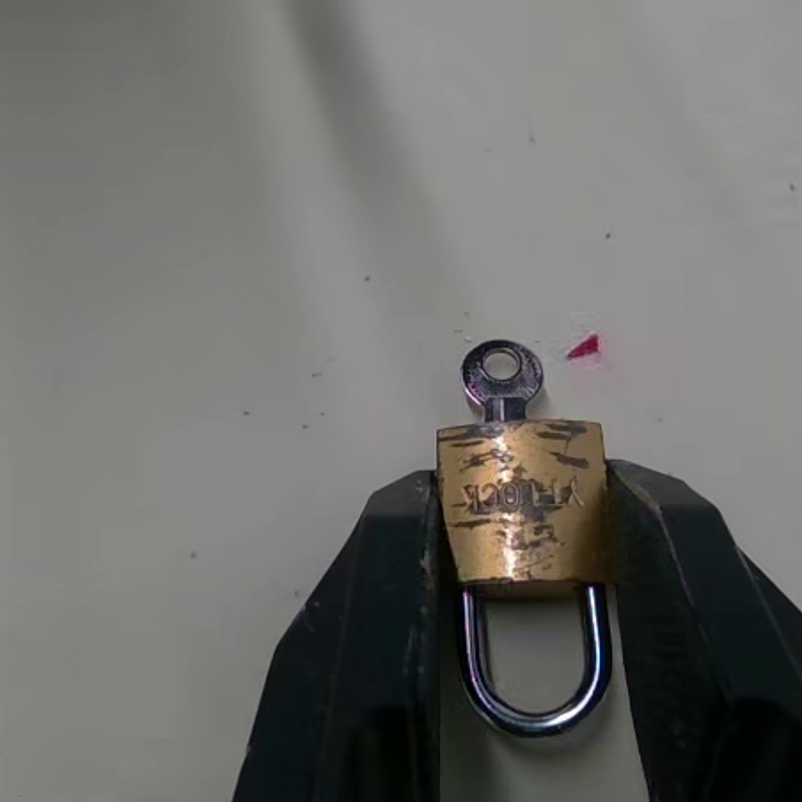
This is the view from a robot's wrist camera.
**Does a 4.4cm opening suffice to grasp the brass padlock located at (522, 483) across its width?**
Yep.

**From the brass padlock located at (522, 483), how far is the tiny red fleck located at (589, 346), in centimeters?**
3.4cm.

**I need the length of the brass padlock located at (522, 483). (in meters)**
0.056m.

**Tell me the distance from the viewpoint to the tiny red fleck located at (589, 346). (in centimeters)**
11.6cm.

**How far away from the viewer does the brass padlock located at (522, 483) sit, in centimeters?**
9.3cm.

